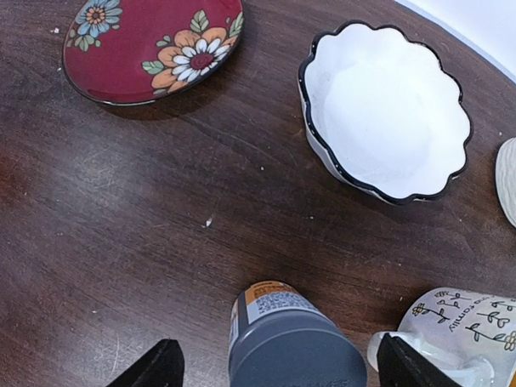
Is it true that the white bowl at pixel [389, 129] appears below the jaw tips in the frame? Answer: no
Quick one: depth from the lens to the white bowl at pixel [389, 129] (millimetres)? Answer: 211
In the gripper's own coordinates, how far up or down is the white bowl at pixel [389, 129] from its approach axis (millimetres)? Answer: up 54
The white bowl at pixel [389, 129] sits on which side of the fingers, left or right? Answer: right
